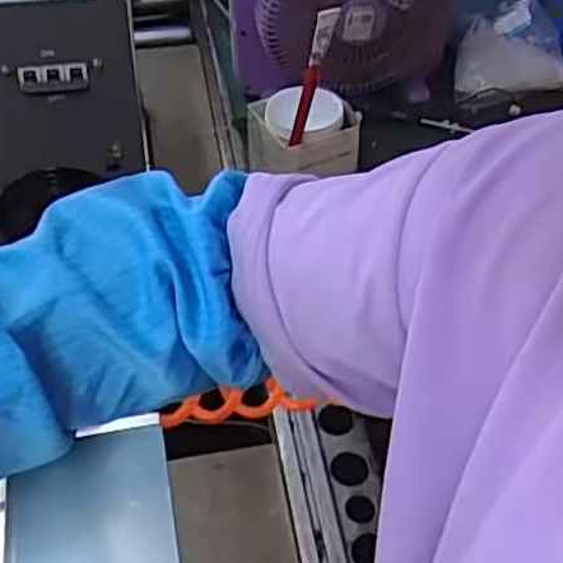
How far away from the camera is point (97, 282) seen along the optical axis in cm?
34.2

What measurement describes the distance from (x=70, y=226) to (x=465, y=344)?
0.179m

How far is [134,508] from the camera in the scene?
35.2cm

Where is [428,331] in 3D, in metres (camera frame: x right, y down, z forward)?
(0.054, 0.018, 0.294)

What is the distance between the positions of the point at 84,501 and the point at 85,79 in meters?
0.372

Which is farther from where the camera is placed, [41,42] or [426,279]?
[41,42]

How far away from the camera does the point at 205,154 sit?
1.126 meters

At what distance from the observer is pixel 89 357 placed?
0.346m

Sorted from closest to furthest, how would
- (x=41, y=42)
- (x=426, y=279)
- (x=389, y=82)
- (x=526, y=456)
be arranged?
1. (x=526, y=456)
2. (x=426, y=279)
3. (x=41, y=42)
4. (x=389, y=82)

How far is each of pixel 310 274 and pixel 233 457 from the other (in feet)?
1.694

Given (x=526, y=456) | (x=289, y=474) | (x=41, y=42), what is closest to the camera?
(x=526, y=456)

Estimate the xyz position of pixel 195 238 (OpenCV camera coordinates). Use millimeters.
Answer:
(-37, -18, 344)

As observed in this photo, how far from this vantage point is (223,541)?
75.5 cm

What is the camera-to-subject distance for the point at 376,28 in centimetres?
104.3

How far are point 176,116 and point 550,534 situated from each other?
0.982 metres

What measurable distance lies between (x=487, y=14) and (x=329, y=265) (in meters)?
0.985

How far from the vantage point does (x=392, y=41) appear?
3.537 ft

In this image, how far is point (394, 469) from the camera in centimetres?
31.3

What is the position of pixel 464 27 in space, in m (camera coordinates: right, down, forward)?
(0.273, -0.379, 1.175)

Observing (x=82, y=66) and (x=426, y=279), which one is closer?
(x=426, y=279)

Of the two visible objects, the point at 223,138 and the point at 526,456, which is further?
the point at 223,138

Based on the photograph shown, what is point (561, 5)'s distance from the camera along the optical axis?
3.919ft

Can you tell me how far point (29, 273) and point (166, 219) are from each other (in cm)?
6.7
